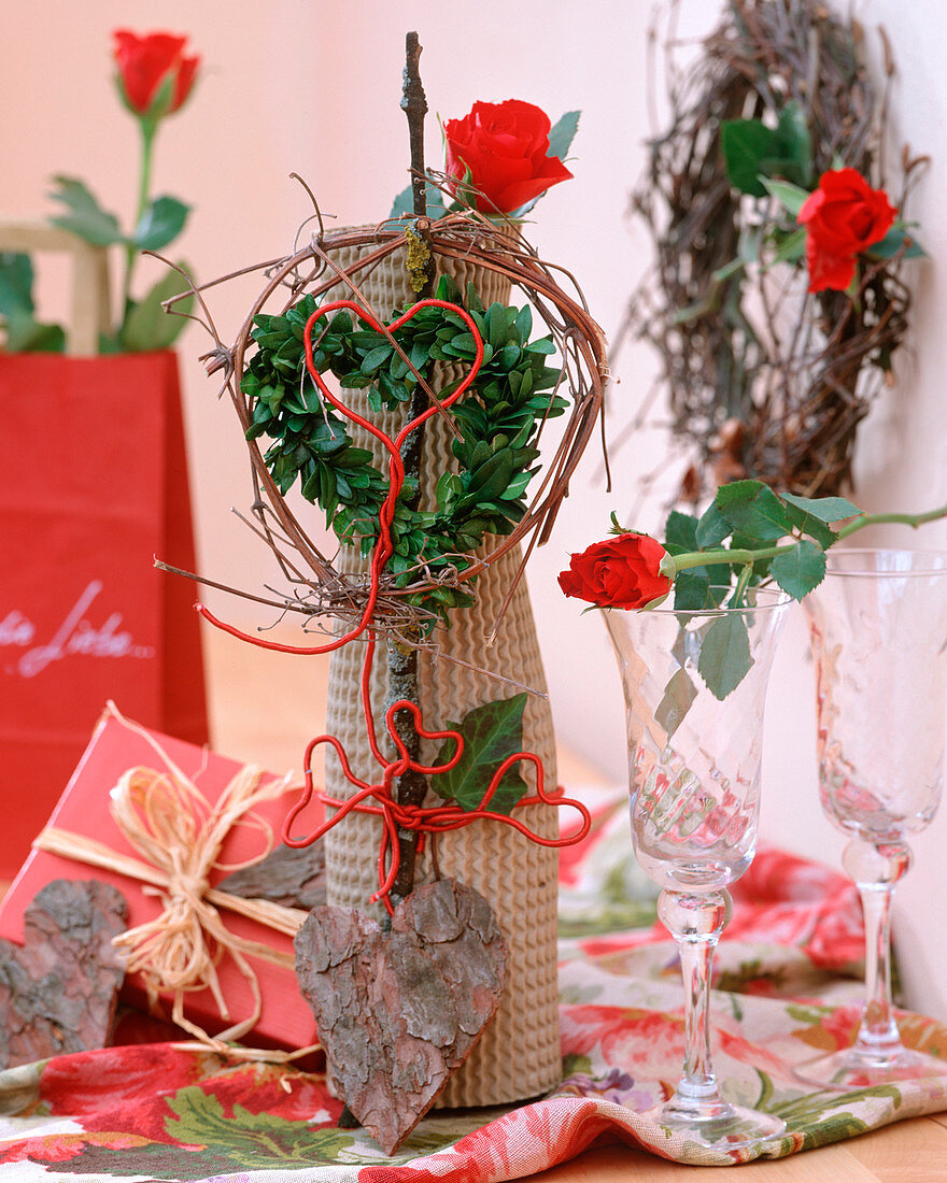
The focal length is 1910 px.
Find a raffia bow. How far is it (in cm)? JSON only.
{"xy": [186, 885], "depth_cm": 79.6}
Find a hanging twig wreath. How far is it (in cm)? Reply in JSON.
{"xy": [389, 375], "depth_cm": 68.8}
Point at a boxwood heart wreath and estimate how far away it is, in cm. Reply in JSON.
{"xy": [390, 387], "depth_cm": 69.0}
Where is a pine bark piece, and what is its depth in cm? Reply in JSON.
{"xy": [400, 1000], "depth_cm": 70.4}
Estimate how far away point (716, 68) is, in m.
0.997
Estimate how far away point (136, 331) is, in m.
1.070
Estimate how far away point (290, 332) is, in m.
0.679
